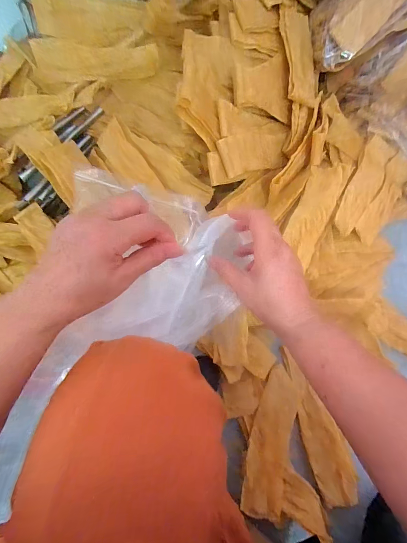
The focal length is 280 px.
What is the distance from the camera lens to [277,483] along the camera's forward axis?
0.541m

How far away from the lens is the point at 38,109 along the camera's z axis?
72.6 centimetres

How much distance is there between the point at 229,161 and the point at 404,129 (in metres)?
0.499

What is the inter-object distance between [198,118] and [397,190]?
0.572 meters

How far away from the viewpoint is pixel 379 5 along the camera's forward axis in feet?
2.094

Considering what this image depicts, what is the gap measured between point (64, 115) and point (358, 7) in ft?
2.409

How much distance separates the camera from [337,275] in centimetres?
65.5

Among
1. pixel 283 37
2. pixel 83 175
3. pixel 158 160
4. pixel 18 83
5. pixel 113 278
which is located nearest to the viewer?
pixel 113 278

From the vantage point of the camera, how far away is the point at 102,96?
0.714 m

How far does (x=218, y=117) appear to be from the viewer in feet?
2.011

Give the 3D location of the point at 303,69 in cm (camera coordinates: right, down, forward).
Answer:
(25.6, -51.5, 70.5)

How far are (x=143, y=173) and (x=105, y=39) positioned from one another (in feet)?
1.185

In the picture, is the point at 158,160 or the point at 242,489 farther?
the point at 158,160

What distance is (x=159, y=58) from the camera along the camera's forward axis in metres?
0.738

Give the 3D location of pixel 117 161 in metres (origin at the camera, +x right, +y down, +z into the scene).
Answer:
(-0.205, -0.262, 0.658)

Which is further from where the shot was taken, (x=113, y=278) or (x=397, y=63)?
(x=397, y=63)

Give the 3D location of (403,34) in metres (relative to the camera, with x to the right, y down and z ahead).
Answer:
(0.464, -0.549, 0.642)

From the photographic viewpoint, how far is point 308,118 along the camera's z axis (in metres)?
0.713

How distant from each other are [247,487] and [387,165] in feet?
2.765

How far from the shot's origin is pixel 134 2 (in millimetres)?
669

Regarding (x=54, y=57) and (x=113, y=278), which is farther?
(x=54, y=57)

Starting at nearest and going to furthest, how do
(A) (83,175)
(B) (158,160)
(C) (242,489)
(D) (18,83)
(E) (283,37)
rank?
(A) (83,175) < (C) (242,489) < (B) (158,160) < (E) (283,37) < (D) (18,83)

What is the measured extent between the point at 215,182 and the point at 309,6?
663 mm
